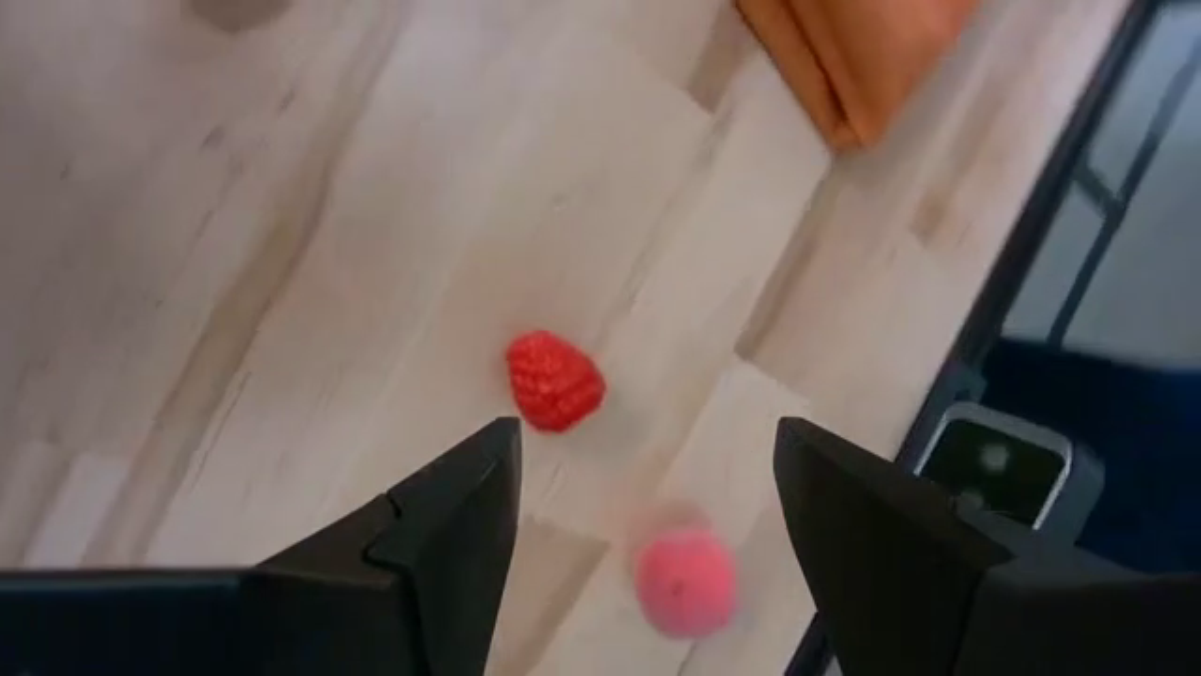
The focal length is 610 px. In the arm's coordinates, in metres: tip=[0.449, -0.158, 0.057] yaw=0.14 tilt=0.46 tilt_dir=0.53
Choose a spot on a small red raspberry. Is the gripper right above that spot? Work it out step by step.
Small red raspberry: at (556, 378)
Where the gripper would land: (564, 387)
Offset right in the image ≈ -0.001 m
Offset up in the image ≈ 0.002 m
Image right, in the arm's axes = (cos(yaw), sin(yaw)) = (cos(0.14), sin(0.14)) = (0.990, 0.140)
Image up, in the arm's axes = (-sin(yaw), cos(yaw)) = (-0.140, 0.990)
Move = offset right · image right + offset up · image up = -0.001 · (0.990, 0.140) + 0.002 · (-0.140, 0.990) = (-0.001, 0.002) m
Goal = tip + move = (0.449, -0.158) + (-0.001, 0.002) = (0.448, -0.156) m
Distance to move = √((-0.001)² + 0.002²) = 0.002 m
Lined up (within 0.02 m)? 0.002 < 0.02, so yes
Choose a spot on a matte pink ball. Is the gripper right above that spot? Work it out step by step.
Matte pink ball: at (685, 579)
Where the gripper would land: (564, 387)
Offset right in the image ≈ 0.038 m
Offset up in the image ≈ -0.063 m
Image right, in the arm's axes = (cos(yaw), sin(yaw)) = (cos(0.14), sin(0.14)) = (0.990, 0.140)
Image up, in the arm's axes = (-sin(yaw), cos(yaw)) = (-0.140, 0.990)
Move = offset right · image right + offset up · image up = 0.038 · (0.990, 0.140) + (-0.063) · (-0.140, 0.990) = (0.046, -0.057) m
Goal = tip + move = (0.449, -0.158) + (0.046, -0.057) = (0.495, -0.215) m
Distance to move = √(0.046² + (-0.057)²) = 0.073 m
Lined up (within 0.02 m)? 0.073 ≥ 0.02, so no
